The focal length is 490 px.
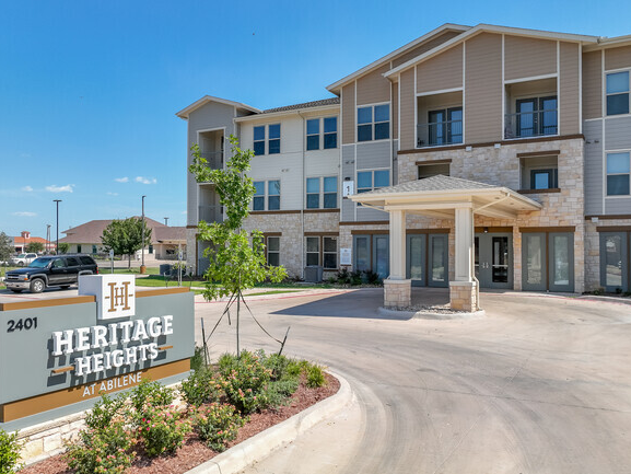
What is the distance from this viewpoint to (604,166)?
827 inches

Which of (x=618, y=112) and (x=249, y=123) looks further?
(x=249, y=123)

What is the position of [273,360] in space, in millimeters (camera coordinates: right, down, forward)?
(-653, 1943, 7773)

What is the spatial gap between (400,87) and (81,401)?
21.9m

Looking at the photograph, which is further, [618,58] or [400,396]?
[618,58]

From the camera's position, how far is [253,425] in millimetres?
6001

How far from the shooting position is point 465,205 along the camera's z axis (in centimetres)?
1526

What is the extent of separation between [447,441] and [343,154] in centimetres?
2239

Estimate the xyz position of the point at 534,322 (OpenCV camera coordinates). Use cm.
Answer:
(633, 247, 1427)

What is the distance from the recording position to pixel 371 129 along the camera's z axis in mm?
26405

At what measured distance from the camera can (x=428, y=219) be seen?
23954mm

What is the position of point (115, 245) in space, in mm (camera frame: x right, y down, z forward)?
(-20727, 905, 51305)

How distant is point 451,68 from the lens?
23.0m

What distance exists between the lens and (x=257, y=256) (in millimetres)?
7994

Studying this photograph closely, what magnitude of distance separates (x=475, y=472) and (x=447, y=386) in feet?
10.1

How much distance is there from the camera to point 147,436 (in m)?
4.99

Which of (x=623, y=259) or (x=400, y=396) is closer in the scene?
(x=400, y=396)

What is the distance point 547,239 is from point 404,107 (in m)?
9.00

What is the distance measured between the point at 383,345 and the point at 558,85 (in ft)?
51.2

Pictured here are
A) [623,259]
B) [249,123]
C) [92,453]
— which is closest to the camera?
[92,453]

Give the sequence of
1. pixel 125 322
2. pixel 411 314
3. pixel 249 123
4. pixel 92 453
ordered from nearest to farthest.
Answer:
pixel 92 453 < pixel 125 322 < pixel 411 314 < pixel 249 123

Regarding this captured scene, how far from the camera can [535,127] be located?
2276cm

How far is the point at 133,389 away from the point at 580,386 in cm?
681
